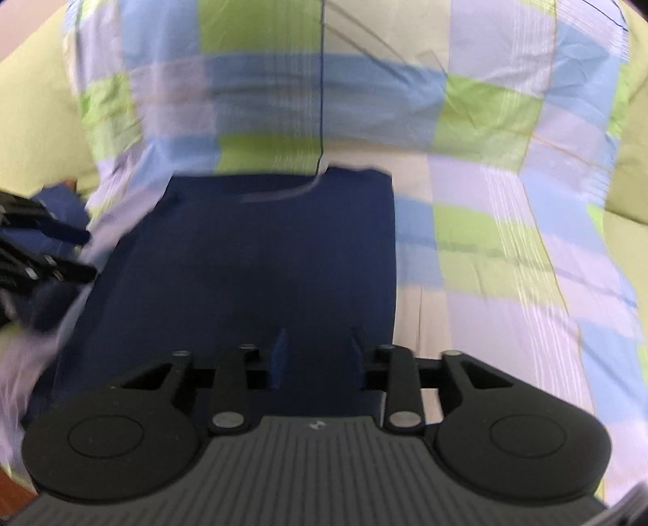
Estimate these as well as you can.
Q: Can you tell how far pixel (x=338, y=362) is from the camera?
(A) 0.08 m
(B) 0.22 m
(C) 0.13 m
(D) 0.05 m
A: (B) 0.22 m
Q: What's the camera's distance to pixel (x=321, y=212)?
(A) 0.17 m
(B) 0.25 m
(C) 0.35 m
A: (C) 0.35 m
Q: How much distance separates the camera from pixel (x=397, y=236)?
(A) 0.74 m
(B) 0.49 m
(C) 0.33 m
(D) 1.10 m
A: (C) 0.33 m
Q: As seen in the photo, which lies farther from the camera: pixel (x=382, y=83) or pixel (x=209, y=252)?
(A) pixel (x=209, y=252)
(B) pixel (x=382, y=83)
A: (B) pixel (x=382, y=83)
Q: Determine the distance from pixel (x=397, y=236) to pixel (x=568, y=246).
(A) 0.58 m
(B) 0.27 m
A: (B) 0.27 m
Q: Along the viewing direction, how far away is pixel (x=568, y=246)?
(A) 0.08 m
(B) 0.31 m
(C) 0.60 m
(D) 0.16 m
A: (B) 0.31 m
Q: Quick one: depth of pixel (x=356, y=168)?
(A) 0.40 m
(B) 0.97 m
(C) 0.63 m
(D) 0.26 m
A: (A) 0.40 m
